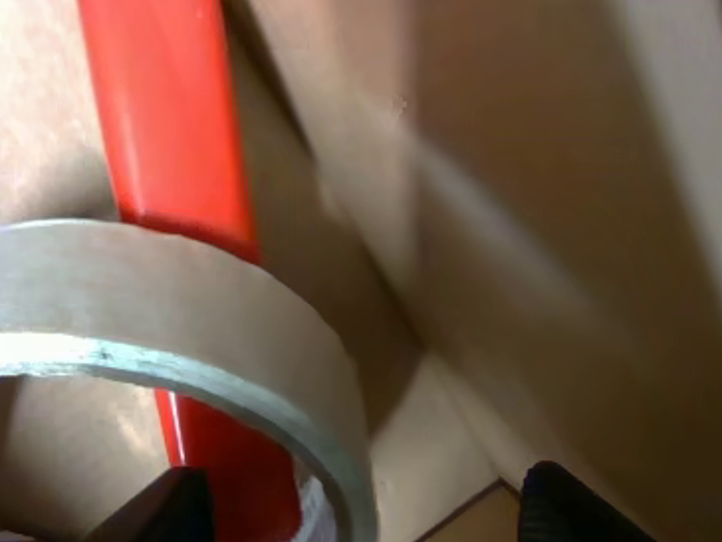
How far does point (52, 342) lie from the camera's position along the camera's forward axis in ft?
0.238

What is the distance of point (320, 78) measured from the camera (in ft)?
0.375

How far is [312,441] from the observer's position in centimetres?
8.5

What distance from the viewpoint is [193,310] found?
0.084m

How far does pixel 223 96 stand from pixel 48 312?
4.5 cm

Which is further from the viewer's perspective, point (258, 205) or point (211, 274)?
point (258, 205)

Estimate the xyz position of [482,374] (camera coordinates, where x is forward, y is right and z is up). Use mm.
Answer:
(137, 26, -22)

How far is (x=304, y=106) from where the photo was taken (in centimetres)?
12.9

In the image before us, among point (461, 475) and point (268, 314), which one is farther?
point (461, 475)

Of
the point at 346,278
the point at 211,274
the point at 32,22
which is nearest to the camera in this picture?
the point at 211,274

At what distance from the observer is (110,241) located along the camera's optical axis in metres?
0.088

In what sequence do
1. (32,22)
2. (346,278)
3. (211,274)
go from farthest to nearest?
(346,278), (32,22), (211,274)

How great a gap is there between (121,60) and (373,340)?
84 mm

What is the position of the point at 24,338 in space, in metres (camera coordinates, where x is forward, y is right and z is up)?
(0.072, -0.038, -0.008)

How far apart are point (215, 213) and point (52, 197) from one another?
44 millimetres

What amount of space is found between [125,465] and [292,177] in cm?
7.2

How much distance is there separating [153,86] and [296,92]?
35 mm

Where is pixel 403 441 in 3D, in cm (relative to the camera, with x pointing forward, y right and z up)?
(16.0, 1.1, -4.2)

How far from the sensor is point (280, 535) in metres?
0.112

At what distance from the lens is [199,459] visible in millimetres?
105

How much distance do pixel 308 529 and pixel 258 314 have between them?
0.140 ft

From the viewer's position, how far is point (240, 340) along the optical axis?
3.35 inches
